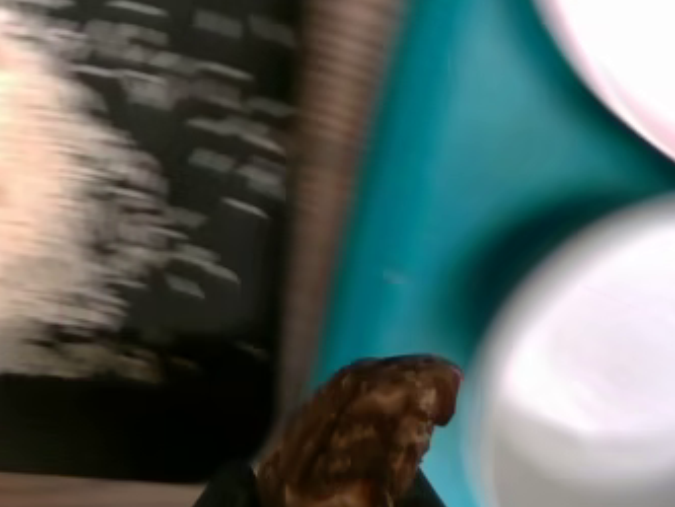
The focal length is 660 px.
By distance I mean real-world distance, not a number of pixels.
what is distance between the spot at pixel [61, 441] and the spot at pixel [76, 39]
Answer in a sentence.

The segment joining the spot at pixel [61, 441] and the spot at pixel [76, 39] has a length of 120 millimetres.

Give the 3D distance separating the spot at pixel [386, 317] and the spot at pixel [171, 487]. Answer in a sentence.

The distance of the spot at pixel [386, 317] from the spot at pixel [171, 487] is about 99 millimetres.

Give me the range from the camera to the spot at pixel [317, 128]. Answer in a sentence.

In camera coordinates, the spot at pixel [317, 128] has a depth of 195 millimetres.

At what distance from the camera does the spot at pixel [61, 441] appear? Answer in a sentence.

The photo places the spot at pixel [61, 441] at a depth of 199 millimetres.

I want to know how far the spot at pixel [386, 317] is from the camera. Answer in a sentence.

From the lens, the spot at pixel [386, 317] is about 210 millimetres away.

What distance is the spot at pixel [386, 471] from the camera at? Answer in a sentence.

The spot at pixel [386, 471] has a depth from the camera of 83 millimetres.

which of the spot at pixel [76, 39] and the spot at pixel [171, 487] does the camera see from farther away
Answer in a sentence.

In terms of distance to the camera, between the spot at pixel [76, 39] and the spot at pixel [171, 487] the larger belongs to the spot at pixel [171, 487].

How far does the camera sit from the spot at pixel [669, 441]? Answer in a sentence.

The estimated depth of the spot at pixel [669, 441] from the camera is 222 millimetres.

